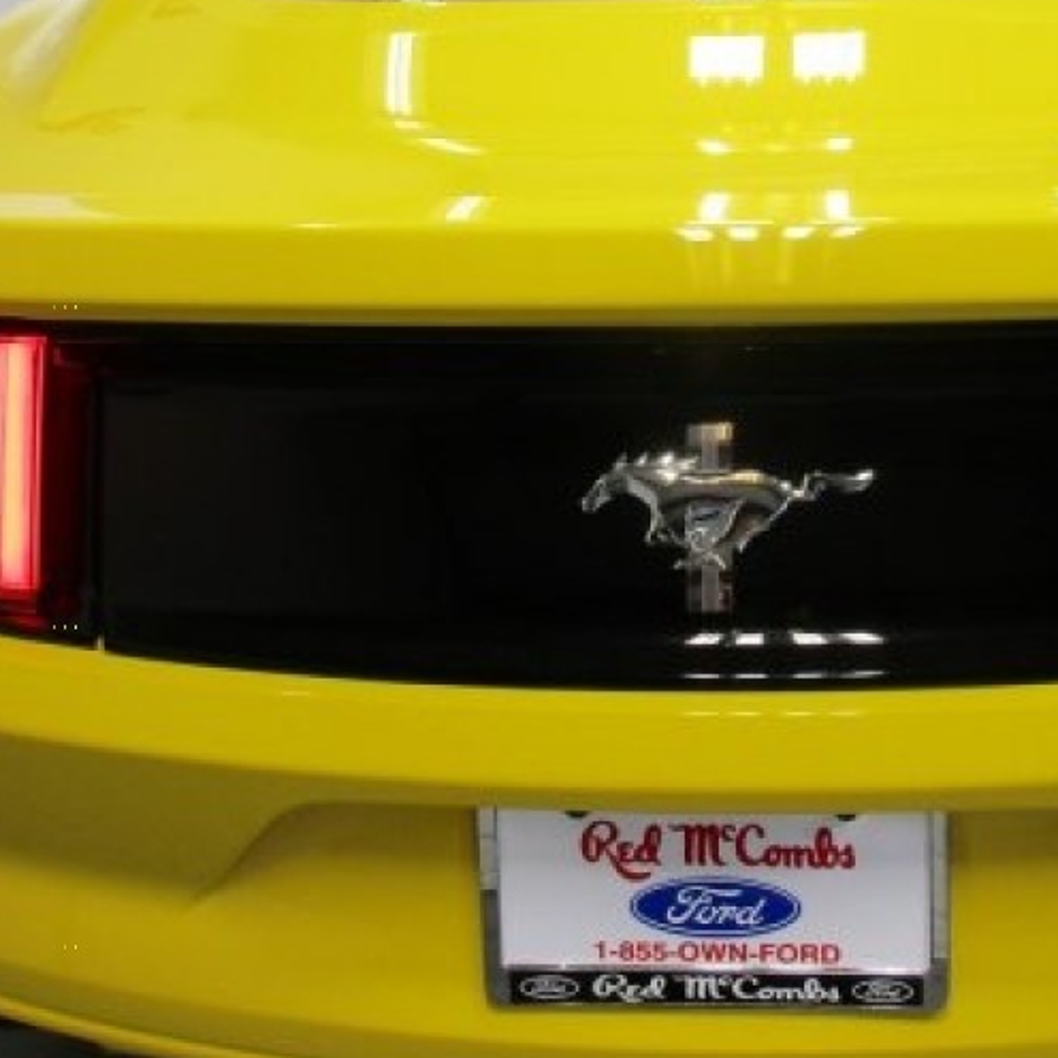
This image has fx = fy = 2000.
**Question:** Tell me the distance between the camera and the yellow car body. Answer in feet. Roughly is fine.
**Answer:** 5

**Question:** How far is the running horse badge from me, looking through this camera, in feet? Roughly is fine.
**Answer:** 5

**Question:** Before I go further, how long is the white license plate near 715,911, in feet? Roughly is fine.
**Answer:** 1

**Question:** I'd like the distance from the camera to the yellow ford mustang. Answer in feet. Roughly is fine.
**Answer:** 5

